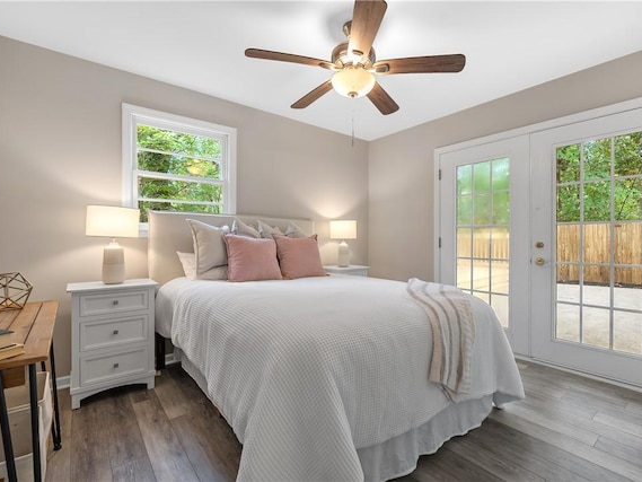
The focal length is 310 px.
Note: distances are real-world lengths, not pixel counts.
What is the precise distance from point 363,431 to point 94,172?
2757mm

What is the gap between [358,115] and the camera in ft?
11.7

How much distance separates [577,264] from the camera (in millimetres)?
2545

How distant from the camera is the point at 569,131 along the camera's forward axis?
2.56 metres

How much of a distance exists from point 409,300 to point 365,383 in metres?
0.59

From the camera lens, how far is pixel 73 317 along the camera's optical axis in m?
2.08

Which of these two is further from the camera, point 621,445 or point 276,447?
point 621,445

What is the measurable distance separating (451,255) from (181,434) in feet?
9.72

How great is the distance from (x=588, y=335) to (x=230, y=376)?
2832 mm

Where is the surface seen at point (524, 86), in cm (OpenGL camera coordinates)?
(188, 143, -278)

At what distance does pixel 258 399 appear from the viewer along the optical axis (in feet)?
3.72

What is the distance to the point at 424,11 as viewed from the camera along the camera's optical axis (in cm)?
191

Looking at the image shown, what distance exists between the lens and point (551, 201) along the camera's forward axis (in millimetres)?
2678

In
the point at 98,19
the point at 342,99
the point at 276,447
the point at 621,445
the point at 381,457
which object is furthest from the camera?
the point at 342,99

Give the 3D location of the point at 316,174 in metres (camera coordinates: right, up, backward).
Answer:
(-0.05, 0.85, -3.97)

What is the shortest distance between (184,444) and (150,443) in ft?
0.61

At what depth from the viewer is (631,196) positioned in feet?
7.42

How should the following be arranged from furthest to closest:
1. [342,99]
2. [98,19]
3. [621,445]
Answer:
[342,99]
[98,19]
[621,445]

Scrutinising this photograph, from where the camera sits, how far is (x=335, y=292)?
1873 millimetres

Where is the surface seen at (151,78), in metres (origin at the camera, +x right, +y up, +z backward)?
(-1.50, 1.45, -2.86)

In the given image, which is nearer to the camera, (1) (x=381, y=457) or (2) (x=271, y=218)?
(1) (x=381, y=457)

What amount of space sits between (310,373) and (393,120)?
3332 mm

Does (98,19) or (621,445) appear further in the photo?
(98,19)
